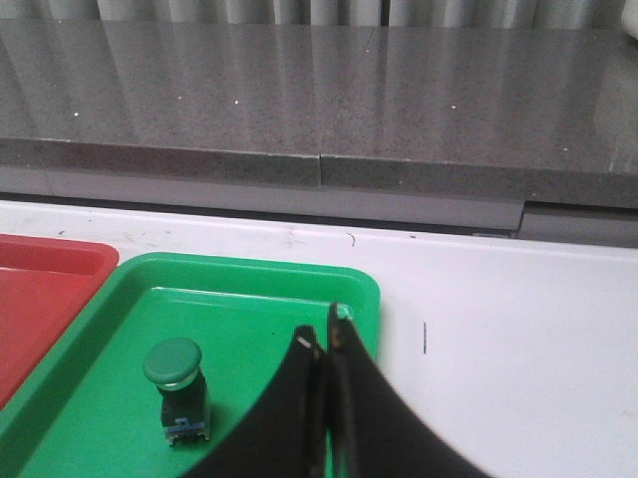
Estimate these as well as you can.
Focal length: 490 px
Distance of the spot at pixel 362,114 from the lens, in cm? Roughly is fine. 64 cm
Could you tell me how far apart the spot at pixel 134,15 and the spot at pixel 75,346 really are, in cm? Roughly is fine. 97 cm
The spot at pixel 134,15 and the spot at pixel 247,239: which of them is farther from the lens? the spot at pixel 134,15
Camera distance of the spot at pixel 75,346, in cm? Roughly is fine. 41 cm
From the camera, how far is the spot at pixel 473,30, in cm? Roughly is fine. 100 cm
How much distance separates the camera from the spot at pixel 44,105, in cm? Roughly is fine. 69 cm
